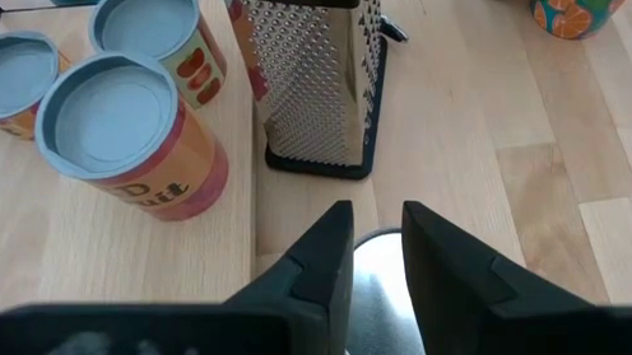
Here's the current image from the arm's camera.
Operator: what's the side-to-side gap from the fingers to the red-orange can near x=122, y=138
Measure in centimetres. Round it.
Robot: 11 centimetres left to line up with the red-orange can near x=122, y=138.
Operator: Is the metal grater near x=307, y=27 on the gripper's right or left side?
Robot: Hmm, left.
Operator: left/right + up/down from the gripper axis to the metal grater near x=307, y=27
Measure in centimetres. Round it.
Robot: Aligning the claw with the metal grater near x=307, y=27 in the gripper frame takes 2 centimetres left and 5 centimetres up.
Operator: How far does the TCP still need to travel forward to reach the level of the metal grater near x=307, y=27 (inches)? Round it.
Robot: 3 inches along the approach axis.
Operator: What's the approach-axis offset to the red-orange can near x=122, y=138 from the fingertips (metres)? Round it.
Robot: Around 0.08 metres forward.
